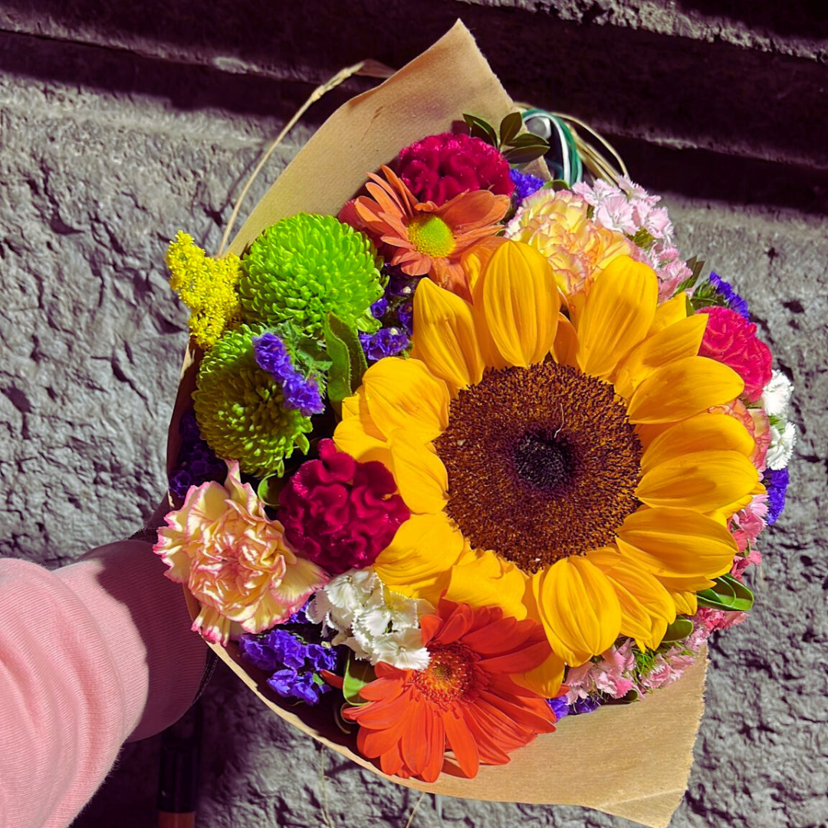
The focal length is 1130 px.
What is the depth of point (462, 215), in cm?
47.7
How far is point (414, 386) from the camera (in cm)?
43.8
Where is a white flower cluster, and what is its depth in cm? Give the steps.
Pixel: (372, 619)
Edge pixels: (319, 590), (428, 653)
Size in the image = √((428 - 319)² + (653 - 590)²) = 126 px
Real size ≈ 5.1 cm
Depth = focal length × real size / size in the image = 1130 × 5.1 / 126 = 45.7 cm
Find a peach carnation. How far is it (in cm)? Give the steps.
Pixel: (234, 560)
Edge pixels: (188, 492), (280, 621)
Size in the image = √((280 - 188)² + (621 - 492)²) = 158 px
Real size ≈ 6.3 cm
Depth = focal length × real size / size in the image = 1130 × 6.3 / 158 = 45.1 cm
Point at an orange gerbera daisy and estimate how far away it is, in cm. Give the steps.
Pixel: (455, 695)
Edge pixels: (364, 755), (545, 635)
Size in the image = √((545 - 364)² + (755 - 635)²) = 217 px
Real size ≈ 8.8 cm
Depth = focal length × real size / size in the image = 1130 × 8.8 / 217 = 45.8 cm
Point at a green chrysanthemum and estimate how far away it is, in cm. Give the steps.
Pixel: (246, 407)
Edge pixels: (216, 343), (277, 474)
Size in the image = √((277 - 216)² + (474 - 343)²) = 145 px
Real size ≈ 5.7 cm
Depth = focal length × real size / size in the image = 1130 × 5.7 / 145 = 44.4 cm
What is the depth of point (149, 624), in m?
0.541
